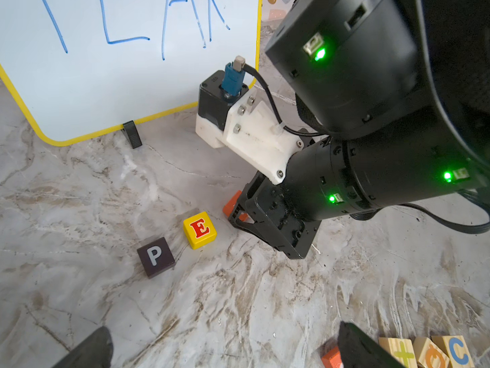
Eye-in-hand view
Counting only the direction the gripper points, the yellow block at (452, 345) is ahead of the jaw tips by 10 centimeters.
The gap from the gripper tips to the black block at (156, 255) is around 15 centimeters.
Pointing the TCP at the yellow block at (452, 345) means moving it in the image down.
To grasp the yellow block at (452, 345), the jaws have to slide right.
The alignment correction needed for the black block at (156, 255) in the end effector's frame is 7 centimeters left and 6 centimeters down.
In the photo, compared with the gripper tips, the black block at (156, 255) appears higher.
